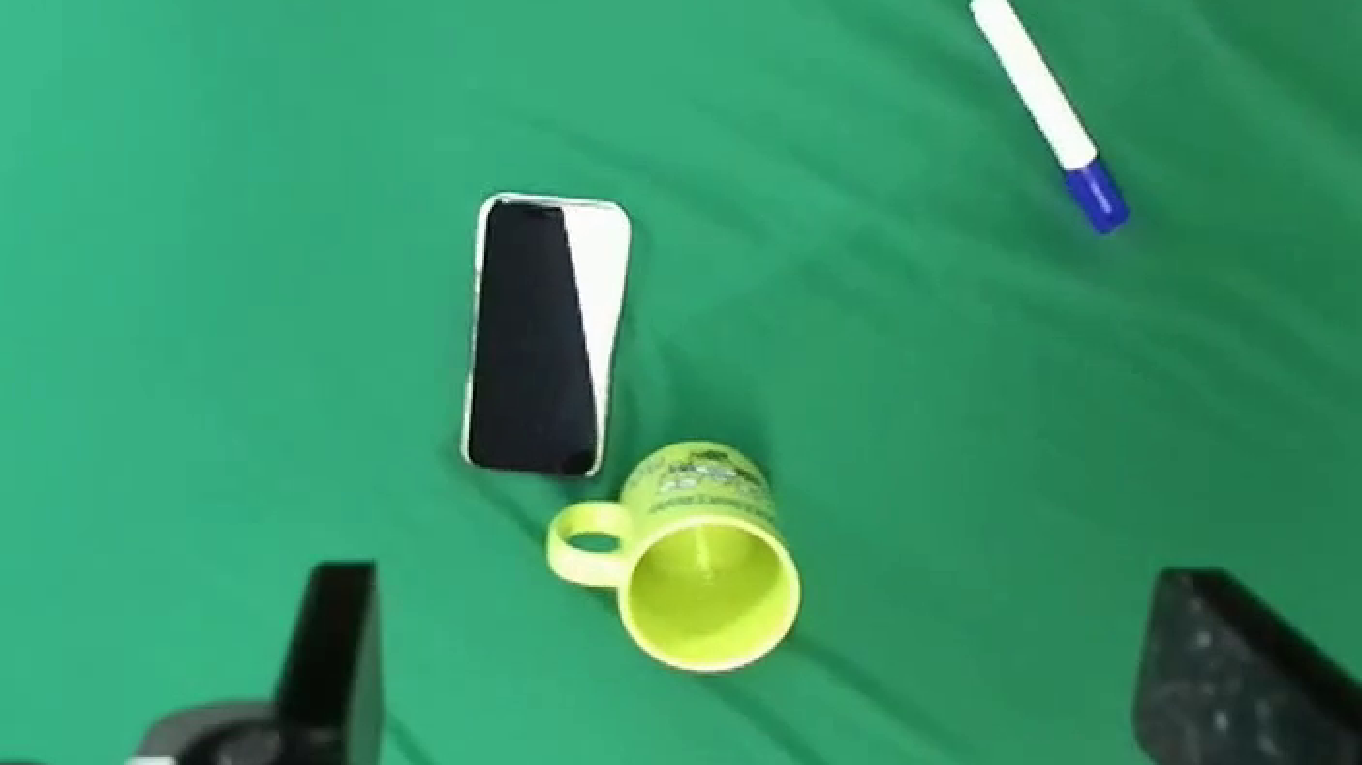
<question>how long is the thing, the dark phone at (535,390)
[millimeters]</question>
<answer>Roughly 142 millimeters.</answer>
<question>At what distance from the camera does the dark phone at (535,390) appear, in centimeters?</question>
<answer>Roughly 74.3 centimeters.</answer>
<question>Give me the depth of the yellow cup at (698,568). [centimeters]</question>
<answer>Roughly 74.7 centimeters.</answer>
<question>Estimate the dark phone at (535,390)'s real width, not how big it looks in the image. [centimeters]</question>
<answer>Roughly 6.1 centimeters.</answer>
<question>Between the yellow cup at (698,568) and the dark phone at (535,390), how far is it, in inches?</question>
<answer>Roughly 5.0 inches.</answer>
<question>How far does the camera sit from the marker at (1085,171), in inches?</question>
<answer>Roughly 26.7 inches.</answer>
